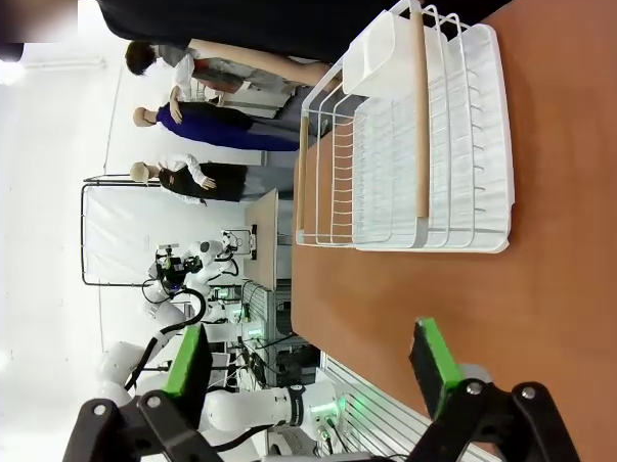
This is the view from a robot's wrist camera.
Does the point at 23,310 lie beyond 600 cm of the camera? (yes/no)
no
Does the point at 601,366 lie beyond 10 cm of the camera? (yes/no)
yes
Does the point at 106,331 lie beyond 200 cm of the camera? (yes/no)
yes
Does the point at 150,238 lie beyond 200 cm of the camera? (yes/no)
yes
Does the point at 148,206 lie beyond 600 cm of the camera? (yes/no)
no
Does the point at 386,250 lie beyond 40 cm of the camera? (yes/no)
yes
